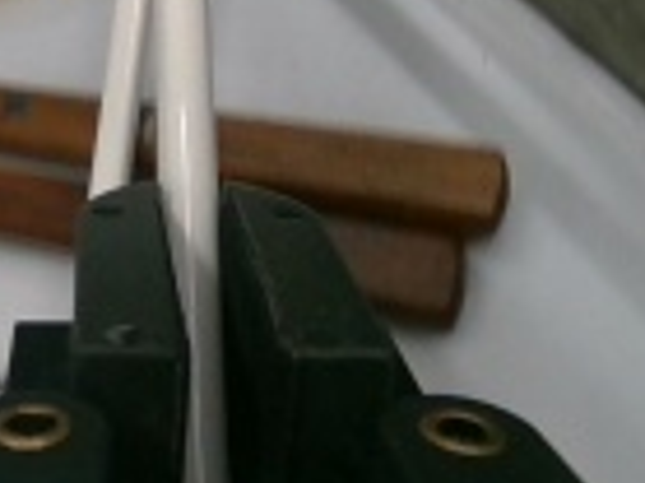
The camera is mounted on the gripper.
Q1. Where along the depth axis is the point at (586, 276), counting from the camera? (in metres)
A1. 0.185 m

Q2. please estimate depth for the point at (554, 271)
(in metres)
A2. 0.185 m

Q3. Where along the depth axis is the point at (285, 20), counting from the camera? (in metres)
A3. 0.208 m

Q4. From the camera, how far is the point at (633, 243)? (in metres)
A4. 0.189 m

